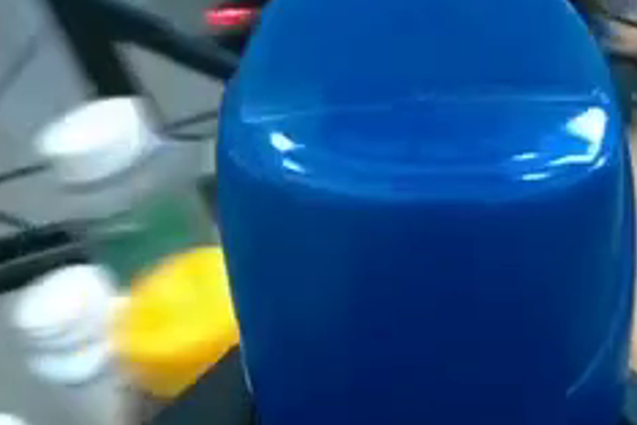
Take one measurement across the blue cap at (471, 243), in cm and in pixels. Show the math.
Real span ≈ 3.5 cm
Endpoints: (224, 243), (635, 243)
Span in pixels = 635 − 224 = 411 px
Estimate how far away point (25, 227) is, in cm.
87.3
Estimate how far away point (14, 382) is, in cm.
203.4
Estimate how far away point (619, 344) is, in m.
0.078
